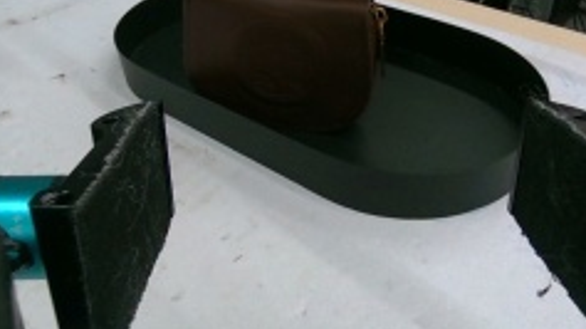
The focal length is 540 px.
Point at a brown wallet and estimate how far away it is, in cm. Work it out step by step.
Pixel: (283, 35)
Edge pixels: (184, 38), (380, 68)
Size in pixels = sqrt((380 - 184)^2 + (68 - 38)^2) = 198 px
Physical size ≈ 10.9 cm
Distance = focal length * physical size / size in pixels = 540 * 10.9 / 198 = 29.7 cm
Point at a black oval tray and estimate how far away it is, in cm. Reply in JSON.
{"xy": [421, 159], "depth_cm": 29.5}
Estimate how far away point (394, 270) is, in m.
0.240
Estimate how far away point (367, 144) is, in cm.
30.7
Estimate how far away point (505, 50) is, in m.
0.323
